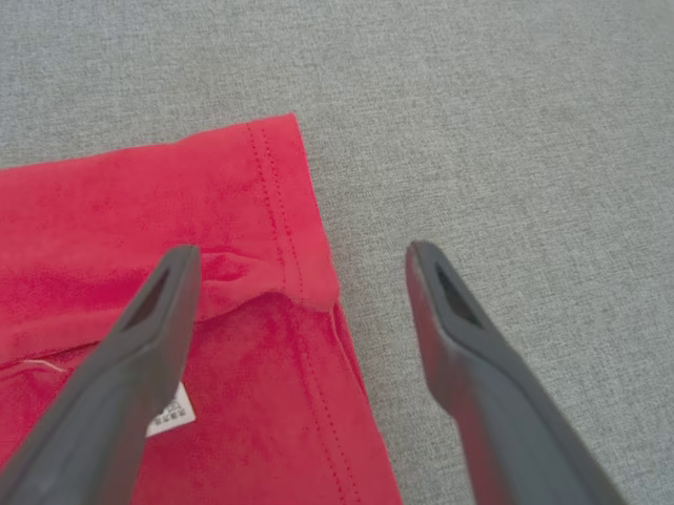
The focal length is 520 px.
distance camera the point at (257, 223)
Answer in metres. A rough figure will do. about 0.18 metres
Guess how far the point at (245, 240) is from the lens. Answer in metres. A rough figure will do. about 0.18 metres
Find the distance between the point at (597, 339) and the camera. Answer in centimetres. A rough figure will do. about 20 centimetres
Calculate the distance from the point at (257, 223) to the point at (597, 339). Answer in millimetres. about 135 millimetres
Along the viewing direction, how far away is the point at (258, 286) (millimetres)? about 172 millimetres
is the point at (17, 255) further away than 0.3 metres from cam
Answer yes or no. no
